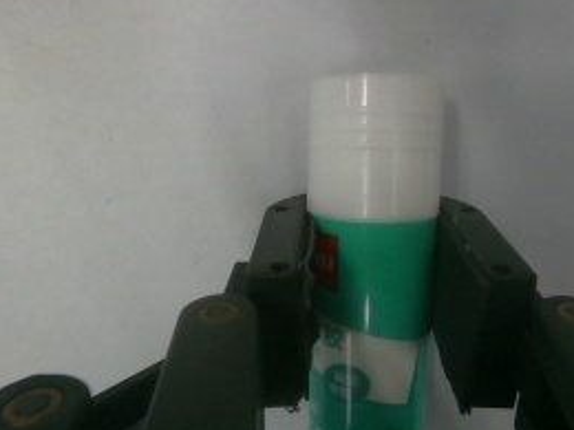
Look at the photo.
From the camera, how far is the green glue stick at (374,278)? (Unit: cm)
7.3 cm
Camera distance of point (374,175)? (Unit: cm)
7.1 cm
When you look at this picture and think about how far things are from the camera, which would you say is nearer, point (40,155) or point (294,378)?
point (294,378)
Point (9,309) is how far from the camera? (Unit: cm)
11.3 cm
Camera distance of point (250,144)? (Unit: cm)
10.6 cm
Point (462,265) to the green glue stick at (374,278), how far? (Unit: cm)
1.3 cm
depth of point (462,265)
(Unit: cm)
7.1 cm
If I'm looking through this camera, how far away is point (440,122)? (Unit: cm)
7.4 cm
